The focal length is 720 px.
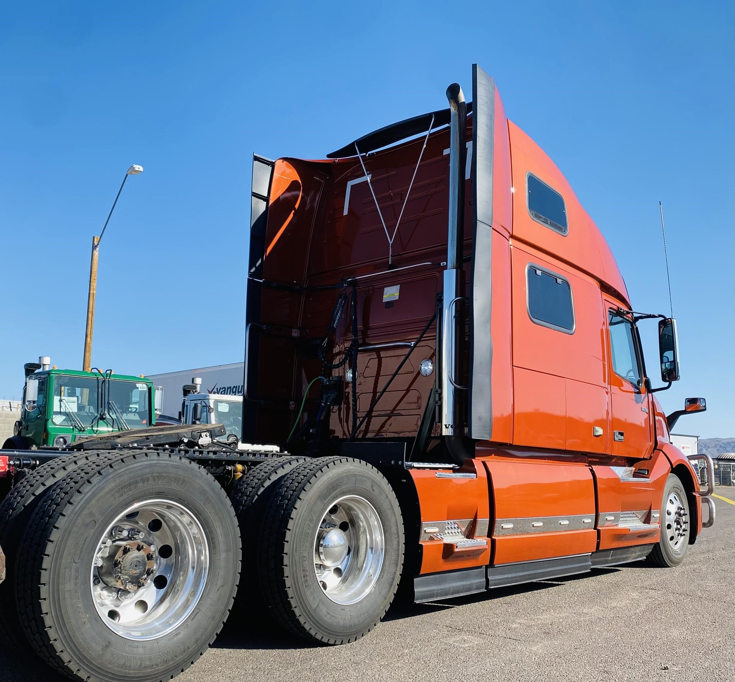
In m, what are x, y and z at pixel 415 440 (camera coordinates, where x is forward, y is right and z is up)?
(5.24, 0.35, -0.73)

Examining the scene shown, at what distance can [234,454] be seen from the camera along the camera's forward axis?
13.9 ft

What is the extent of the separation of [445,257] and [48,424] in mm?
7130

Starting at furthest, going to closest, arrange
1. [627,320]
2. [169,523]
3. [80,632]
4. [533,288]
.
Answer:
1. [627,320]
2. [533,288]
3. [169,523]
4. [80,632]

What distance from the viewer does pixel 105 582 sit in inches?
129

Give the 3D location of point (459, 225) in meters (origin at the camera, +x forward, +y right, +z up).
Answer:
(5.19, 0.67, 0.83)

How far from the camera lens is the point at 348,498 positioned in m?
4.17

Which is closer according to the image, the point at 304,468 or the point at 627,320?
the point at 304,468

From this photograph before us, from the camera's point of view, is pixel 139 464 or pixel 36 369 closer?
pixel 139 464

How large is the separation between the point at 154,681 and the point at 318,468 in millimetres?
1389

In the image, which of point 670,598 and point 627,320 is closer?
point 670,598

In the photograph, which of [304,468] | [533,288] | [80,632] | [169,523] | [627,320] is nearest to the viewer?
[80,632]

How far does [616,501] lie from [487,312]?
261 centimetres

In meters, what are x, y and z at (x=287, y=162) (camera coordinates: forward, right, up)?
(6.75, -0.75, 1.68)

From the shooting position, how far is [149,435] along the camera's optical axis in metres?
4.42

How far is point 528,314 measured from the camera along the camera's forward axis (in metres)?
5.58

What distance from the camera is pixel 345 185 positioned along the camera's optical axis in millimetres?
6840

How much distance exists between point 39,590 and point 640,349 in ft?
20.7

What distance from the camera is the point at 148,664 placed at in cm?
310

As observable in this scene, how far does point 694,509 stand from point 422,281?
4.59 metres

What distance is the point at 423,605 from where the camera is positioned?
5.30 meters

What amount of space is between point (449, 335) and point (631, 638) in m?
2.22

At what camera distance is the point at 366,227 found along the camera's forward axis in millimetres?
6516
